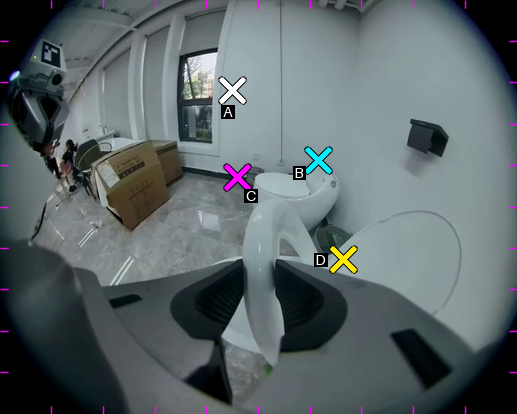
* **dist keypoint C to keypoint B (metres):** 1.15
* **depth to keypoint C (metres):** 1.76
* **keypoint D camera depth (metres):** 0.37
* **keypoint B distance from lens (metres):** 1.43
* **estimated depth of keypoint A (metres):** 1.11
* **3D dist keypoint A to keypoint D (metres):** 1.81
